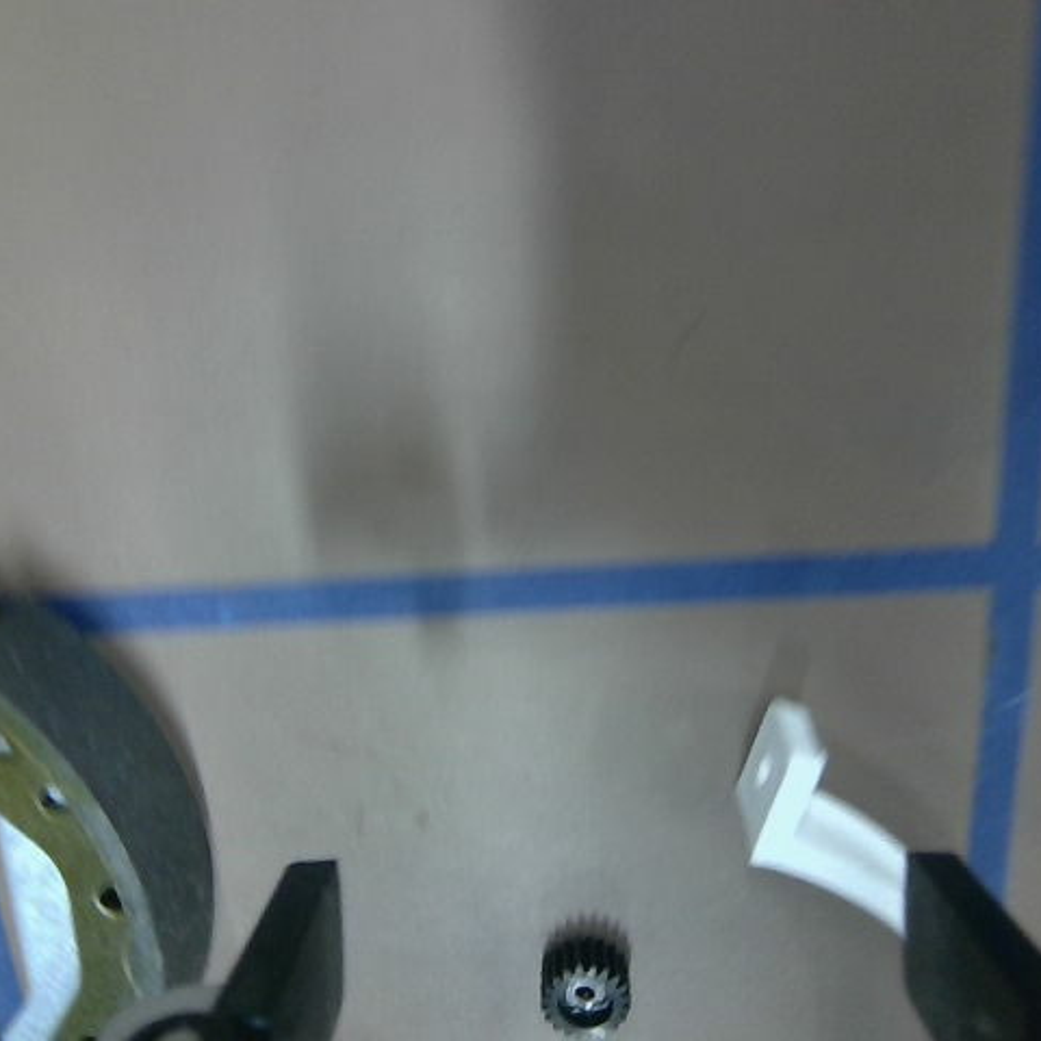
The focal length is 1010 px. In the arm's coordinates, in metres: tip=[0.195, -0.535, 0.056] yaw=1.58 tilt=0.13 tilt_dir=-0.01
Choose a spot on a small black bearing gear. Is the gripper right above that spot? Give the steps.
Small black bearing gear: pixel (584, 966)
Spot straight below the gripper: (597, 708)
Gap right in the picture ≈ -0.004 m
Gap up in the picture ≈ -0.065 m
Picture right, in the arm's axes = (cos(yaw), sin(yaw)) = (cos(1.58), sin(1.58)) = (-0.009, 1.000)
Picture up, in the arm's axes = (-sin(yaw), cos(yaw)) = (-1.000, -0.009)
Move = gap right × picture right + gap up × picture up = -0.004 × (-0.009, 1.000) + (-0.065) × (-1.000, -0.009) = (0.065, -0.003) m
New position = tip + move = (0.195, -0.535) + (0.065, -0.003) = (0.260, -0.538) m
Length of the move = √(0.065² + (-0.003)²) = 0.065 m
Lined up (within 0.02 m)? 0.065 ≥ 0.02, so no
